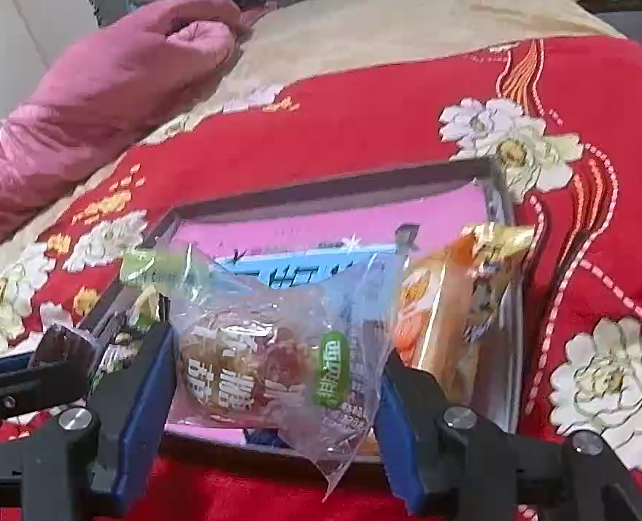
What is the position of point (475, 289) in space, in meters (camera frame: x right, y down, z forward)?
(0.072, 0.014, 0.201)

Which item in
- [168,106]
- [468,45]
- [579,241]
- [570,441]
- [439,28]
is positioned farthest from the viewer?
[168,106]

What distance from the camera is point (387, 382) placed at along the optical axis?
97mm

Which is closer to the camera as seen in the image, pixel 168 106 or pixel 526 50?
pixel 526 50

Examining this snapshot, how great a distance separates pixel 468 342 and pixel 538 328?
0.062m

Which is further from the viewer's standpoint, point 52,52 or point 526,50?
point 52,52

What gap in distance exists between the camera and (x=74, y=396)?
6.62 inches

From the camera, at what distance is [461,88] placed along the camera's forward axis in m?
0.490

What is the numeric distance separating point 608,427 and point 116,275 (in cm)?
36.9

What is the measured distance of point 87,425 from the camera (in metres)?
0.073

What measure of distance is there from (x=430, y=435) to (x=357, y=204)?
0.958 ft

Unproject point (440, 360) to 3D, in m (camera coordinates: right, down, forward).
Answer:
(0.047, 0.039, 0.168)

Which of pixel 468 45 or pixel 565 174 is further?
pixel 468 45

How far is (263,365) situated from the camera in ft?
0.325

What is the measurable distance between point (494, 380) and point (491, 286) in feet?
0.159

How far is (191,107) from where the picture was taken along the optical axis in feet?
2.992

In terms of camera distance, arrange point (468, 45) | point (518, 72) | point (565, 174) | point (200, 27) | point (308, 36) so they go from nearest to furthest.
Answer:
1. point (565, 174)
2. point (518, 72)
3. point (468, 45)
4. point (308, 36)
5. point (200, 27)

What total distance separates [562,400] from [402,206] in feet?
0.641

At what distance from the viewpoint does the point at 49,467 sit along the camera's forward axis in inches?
2.40

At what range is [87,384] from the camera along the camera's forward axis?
0.177m

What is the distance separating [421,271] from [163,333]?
0.123m

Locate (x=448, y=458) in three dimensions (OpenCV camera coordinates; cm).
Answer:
(2.4, 3.7, 7.6)

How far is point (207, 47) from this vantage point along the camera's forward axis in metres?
1.002
